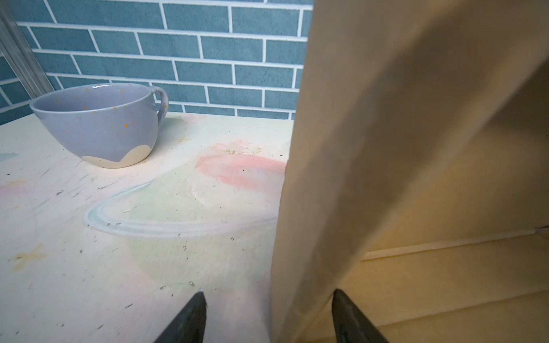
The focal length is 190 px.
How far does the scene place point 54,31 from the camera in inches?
15.14

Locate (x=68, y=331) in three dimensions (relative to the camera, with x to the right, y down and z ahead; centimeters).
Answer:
(-12.9, 8.9, 12.3)

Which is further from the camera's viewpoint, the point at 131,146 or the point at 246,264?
the point at 131,146

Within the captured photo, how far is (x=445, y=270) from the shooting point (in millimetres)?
160

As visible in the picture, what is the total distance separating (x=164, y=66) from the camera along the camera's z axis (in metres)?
0.409

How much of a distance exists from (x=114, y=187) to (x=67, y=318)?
144 mm

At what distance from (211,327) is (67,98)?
1.073 ft

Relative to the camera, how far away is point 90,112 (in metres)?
0.201

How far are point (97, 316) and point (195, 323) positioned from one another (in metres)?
0.105

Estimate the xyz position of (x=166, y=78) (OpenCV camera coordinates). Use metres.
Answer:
(-0.223, -0.217, 0.424)

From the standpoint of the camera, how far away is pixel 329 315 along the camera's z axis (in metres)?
0.129

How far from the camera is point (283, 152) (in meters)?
0.308

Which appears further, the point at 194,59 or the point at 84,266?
the point at 194,59

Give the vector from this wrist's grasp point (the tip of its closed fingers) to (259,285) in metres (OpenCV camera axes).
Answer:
(-0.007, 0.022, 0.051)

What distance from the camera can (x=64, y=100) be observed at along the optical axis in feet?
0.828

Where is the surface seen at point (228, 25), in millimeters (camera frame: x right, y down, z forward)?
(-74, -277, 359)

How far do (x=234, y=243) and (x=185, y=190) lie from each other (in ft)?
0.331

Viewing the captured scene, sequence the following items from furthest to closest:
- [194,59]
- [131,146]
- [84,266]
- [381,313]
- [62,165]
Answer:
[194,59], [62,165], [131,146], [84,266], [381,313]

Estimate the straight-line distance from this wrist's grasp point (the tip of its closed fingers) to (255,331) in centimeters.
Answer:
4.8

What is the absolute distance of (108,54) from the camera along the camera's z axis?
404 millimetres

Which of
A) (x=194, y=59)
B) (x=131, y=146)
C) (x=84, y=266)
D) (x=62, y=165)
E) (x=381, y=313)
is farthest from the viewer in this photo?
(x=194, y=59)

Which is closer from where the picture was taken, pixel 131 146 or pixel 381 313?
pixel 381 313

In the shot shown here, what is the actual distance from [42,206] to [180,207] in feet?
0.487

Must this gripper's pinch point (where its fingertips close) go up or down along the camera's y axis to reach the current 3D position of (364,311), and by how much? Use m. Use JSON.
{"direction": "down", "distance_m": 0.033}

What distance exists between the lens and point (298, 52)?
376 millimetres

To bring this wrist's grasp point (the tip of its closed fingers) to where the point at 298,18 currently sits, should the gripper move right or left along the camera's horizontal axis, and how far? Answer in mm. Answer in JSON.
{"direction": "right", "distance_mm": 55}

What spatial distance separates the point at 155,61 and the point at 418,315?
0.545 meters
